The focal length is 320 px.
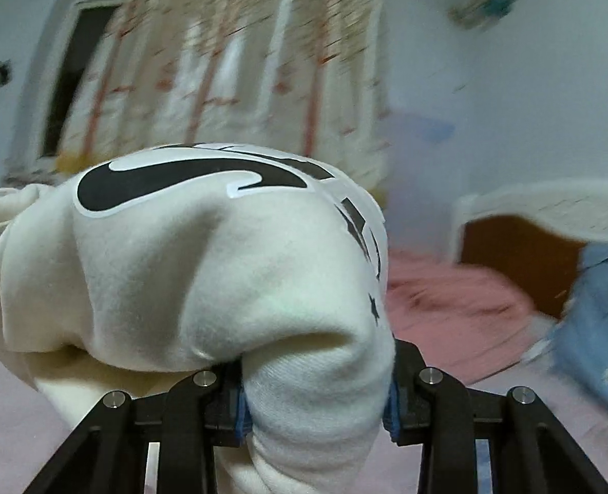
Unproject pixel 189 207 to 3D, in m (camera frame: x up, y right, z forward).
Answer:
(0.010, -0.031, 0.080)

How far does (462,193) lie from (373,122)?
1.943ft

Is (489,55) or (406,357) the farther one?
(489,55)

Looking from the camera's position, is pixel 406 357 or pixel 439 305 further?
pixel 439 305

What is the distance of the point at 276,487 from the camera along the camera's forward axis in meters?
0.08

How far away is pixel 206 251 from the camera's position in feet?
0.27

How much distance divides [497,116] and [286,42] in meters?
1.01

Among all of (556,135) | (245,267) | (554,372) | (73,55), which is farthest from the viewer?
(73,55)

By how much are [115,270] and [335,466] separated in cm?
8.8

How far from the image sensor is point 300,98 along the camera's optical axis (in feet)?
3.75

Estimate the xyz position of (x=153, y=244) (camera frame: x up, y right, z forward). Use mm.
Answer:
(0, -41, 80)

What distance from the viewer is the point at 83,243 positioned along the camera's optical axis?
0.09 metres

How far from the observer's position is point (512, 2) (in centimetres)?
94.8

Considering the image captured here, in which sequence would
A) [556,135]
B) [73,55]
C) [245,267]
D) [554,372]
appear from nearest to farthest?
[245,267]
[554,372]
[556,135]
[73,55]

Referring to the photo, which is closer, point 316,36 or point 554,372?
point 554,372

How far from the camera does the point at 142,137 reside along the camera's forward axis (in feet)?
3.51

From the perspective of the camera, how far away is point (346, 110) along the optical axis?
1210 millimetres

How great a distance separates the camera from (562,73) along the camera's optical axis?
77.6 cm

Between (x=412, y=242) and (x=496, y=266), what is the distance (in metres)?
0.43

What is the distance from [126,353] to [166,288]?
3.9 centimetres

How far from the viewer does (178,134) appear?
1138 millimetres

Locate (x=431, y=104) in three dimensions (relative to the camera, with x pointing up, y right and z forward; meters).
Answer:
(0.693, 0.618, 1.343)

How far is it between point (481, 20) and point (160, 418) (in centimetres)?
197.4
